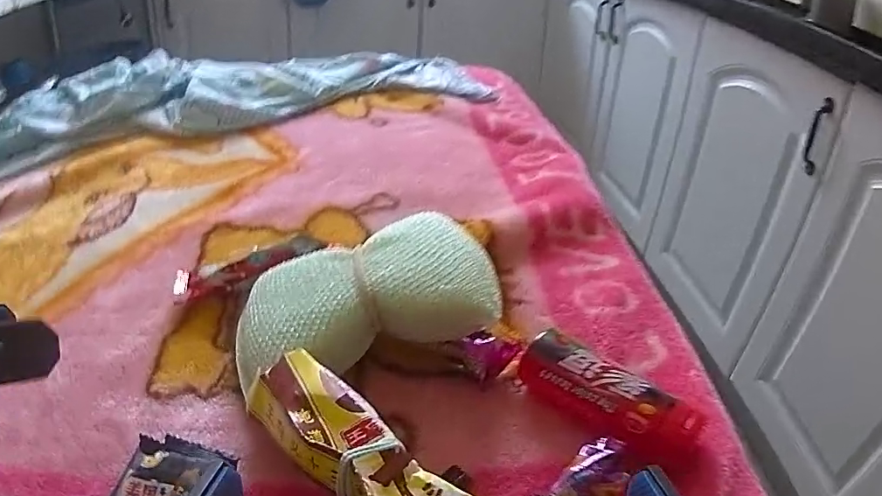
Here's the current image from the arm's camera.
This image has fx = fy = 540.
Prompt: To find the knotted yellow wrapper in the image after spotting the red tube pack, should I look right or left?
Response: Left.

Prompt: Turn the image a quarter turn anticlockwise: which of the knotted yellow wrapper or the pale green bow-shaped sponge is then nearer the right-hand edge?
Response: The knotted yellow wrapper.

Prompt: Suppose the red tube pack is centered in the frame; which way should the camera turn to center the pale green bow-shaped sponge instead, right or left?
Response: Left.

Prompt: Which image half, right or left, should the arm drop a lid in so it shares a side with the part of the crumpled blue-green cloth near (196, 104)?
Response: Left.

